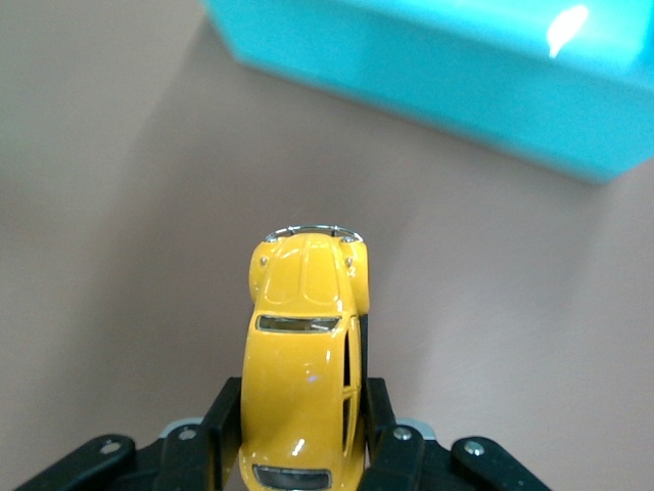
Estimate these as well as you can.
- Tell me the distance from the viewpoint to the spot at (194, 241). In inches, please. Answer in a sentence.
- Seen from the camera, the spot at (194, 241) lies at a depth of 10.7 inches.
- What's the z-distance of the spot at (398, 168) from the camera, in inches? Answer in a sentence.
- The spot at (398, 168) is at a depth of 10.4 inches.
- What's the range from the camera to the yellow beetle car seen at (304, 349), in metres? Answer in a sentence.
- The yellow beetle car seen at (304, 349) lies at roughly 0.124 metres from the camera.
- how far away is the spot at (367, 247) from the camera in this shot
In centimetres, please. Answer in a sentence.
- Seen from the camera, the spot at (367, 247) lies at a depth of 25.3 centimetres.
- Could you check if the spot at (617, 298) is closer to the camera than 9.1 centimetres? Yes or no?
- No.
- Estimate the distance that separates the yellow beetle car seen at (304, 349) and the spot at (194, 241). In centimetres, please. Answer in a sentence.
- The yellow beetle car seen at (304, 349) and the spot at (194, 241) are 17.5 centimetres apart.
